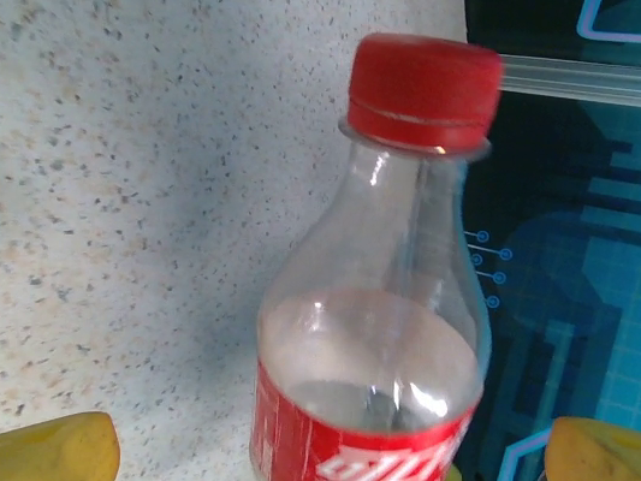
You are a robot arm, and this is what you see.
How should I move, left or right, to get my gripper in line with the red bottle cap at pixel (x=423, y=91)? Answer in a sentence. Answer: To reach the red bottle cap at pixel (x=423, y=91), the hand has to go right.
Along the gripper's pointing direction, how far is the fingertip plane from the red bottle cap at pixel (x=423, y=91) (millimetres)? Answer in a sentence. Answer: Projected onto the approach axis, the distance from the fingertips to the red bottle cap at pixel (x=423, y=91) comes to 32mm.
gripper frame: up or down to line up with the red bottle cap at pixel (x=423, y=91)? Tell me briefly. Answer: Shift up.
